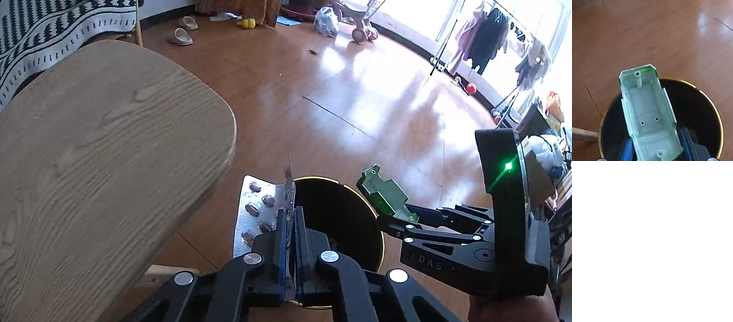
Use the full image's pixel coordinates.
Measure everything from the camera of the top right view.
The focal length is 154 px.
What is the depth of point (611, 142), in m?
0.322
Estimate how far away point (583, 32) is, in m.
0.837
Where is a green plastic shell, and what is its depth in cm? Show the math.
Pixel: (649, 117)
Edges: (625, 123), (672, 109)
Size in the image = √((672 - 625)² + (123 - 109)²) = 49 px
True size ≈ 3.5 cm
Distance from the camera = focal length × true size / size in the image = 154 × 3.5 / 49 = 11.0 cm
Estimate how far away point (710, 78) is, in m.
0.605
